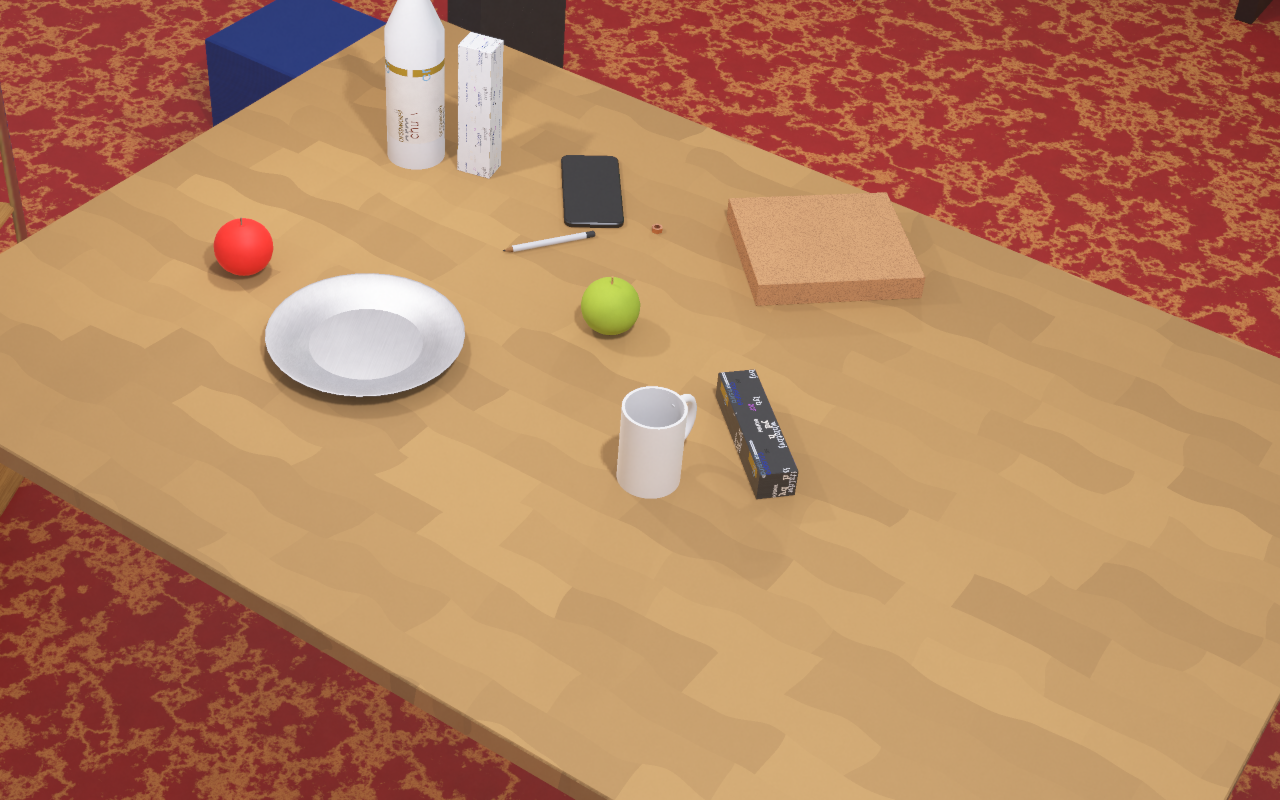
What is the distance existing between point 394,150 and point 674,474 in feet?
2.321

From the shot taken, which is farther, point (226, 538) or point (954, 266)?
point (954, 266)

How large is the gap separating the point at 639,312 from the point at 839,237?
304mm

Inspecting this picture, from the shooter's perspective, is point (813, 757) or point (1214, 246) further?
point (1214, 246)

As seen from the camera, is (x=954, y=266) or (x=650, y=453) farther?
(x=954, y=266)

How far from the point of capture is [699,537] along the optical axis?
78.19 inches

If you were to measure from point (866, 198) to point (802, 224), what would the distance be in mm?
110

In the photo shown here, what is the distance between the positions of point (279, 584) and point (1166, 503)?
964 mm

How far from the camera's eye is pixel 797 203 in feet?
7.933

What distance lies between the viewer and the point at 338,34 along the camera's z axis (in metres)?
3.778

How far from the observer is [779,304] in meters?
2.304

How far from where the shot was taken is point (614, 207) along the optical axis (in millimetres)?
2428

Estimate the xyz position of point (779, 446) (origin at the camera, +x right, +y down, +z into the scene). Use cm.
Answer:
(15.2, 5.1, 204.9)

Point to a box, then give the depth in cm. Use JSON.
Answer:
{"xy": [756, 434], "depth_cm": 206.2}

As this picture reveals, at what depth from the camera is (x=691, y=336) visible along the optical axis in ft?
7.370

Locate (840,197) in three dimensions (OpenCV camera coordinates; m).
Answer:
(0.260, -0.262, 2.435)

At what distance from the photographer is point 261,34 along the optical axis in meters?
3.759

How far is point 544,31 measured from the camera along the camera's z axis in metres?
3.868
